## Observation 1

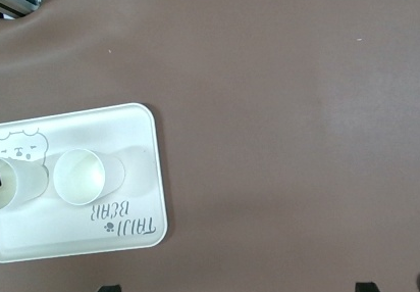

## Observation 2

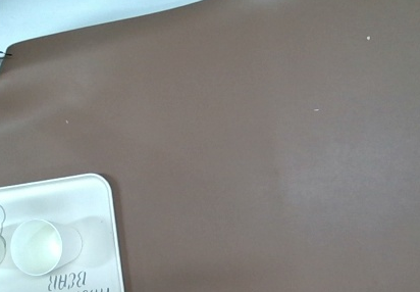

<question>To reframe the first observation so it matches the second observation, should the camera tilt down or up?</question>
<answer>up</answer>
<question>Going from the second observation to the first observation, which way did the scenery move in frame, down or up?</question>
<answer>up</answer>
